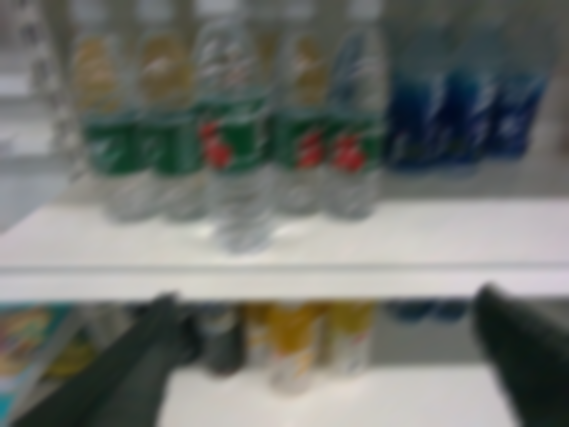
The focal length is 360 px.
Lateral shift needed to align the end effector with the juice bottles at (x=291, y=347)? Left by 0.5 in.
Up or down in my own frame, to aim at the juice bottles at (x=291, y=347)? Down.
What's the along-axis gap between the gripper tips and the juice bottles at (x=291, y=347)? About 10.2 in.
